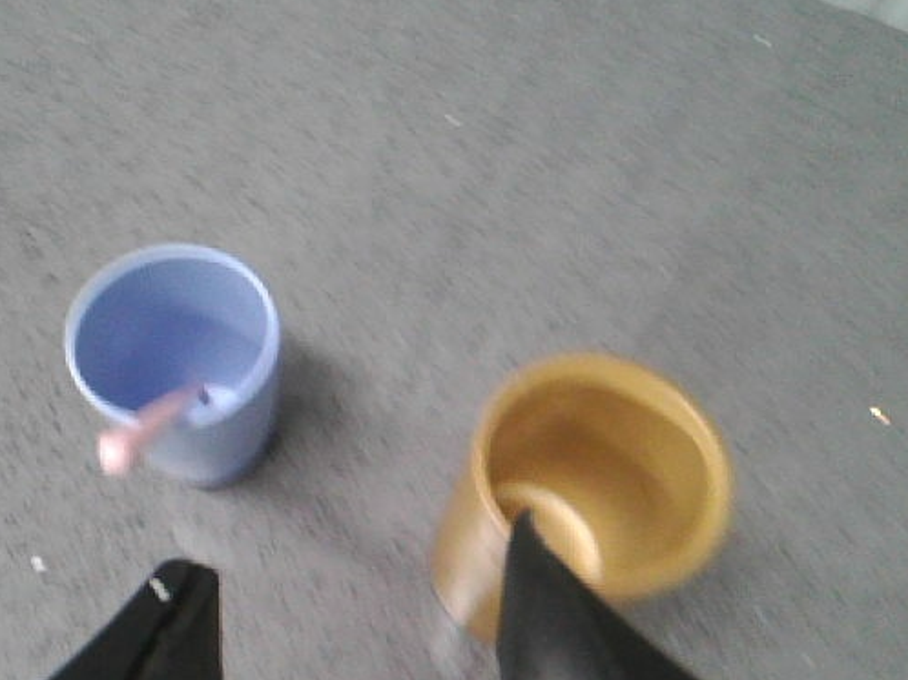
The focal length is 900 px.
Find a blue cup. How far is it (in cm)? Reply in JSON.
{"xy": [174, 316], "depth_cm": 37.9}
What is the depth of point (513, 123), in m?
0.518
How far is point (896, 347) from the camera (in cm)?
45.6
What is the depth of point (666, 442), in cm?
31.1
